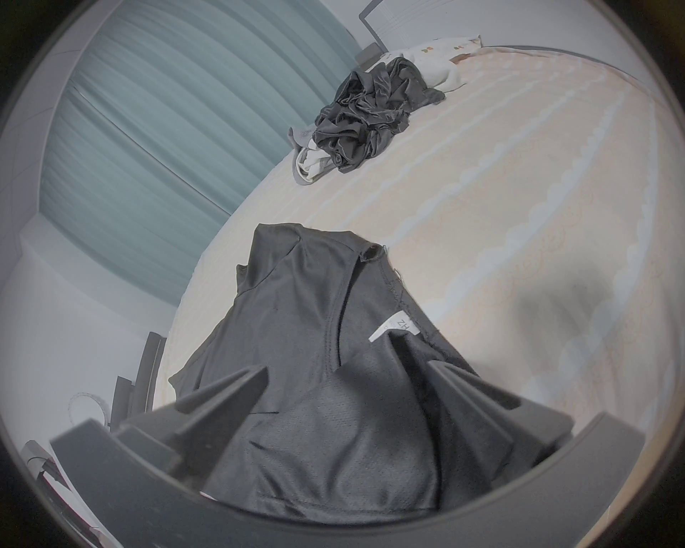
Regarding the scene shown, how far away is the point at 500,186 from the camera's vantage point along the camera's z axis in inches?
4.62

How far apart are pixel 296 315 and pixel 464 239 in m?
0.167

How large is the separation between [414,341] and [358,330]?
0.048 metres

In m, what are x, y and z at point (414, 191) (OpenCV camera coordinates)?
(0.075, -0.087, 0.176)

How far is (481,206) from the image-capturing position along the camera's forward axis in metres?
0.122

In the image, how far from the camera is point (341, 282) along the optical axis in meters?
0.167

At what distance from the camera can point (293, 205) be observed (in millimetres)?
371

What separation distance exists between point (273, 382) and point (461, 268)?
190 millimetres

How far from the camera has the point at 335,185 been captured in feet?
0.976

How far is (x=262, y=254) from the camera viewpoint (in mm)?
301

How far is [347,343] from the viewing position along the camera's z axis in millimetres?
138

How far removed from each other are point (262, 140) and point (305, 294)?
148.0 centimetres

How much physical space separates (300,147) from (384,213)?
1.042ft

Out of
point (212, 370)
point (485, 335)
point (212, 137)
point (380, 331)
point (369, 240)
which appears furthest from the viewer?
point (212, 137)

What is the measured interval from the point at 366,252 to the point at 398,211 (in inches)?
2.33

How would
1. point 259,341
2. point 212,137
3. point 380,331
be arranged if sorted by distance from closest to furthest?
point 380,331, point 259,341, point 212,137

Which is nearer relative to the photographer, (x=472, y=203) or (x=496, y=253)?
(x=496, y=253)

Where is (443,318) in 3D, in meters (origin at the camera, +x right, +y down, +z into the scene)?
(0.063, 0.028, 0.106)

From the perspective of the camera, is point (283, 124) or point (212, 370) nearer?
point (212, 370)

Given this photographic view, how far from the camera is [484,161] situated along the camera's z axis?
0.451 ft

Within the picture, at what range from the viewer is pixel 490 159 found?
134 millimetres

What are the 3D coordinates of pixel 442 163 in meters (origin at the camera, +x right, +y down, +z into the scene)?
(0.111, -0.122, 0.170)

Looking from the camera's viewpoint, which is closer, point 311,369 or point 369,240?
point 311,369
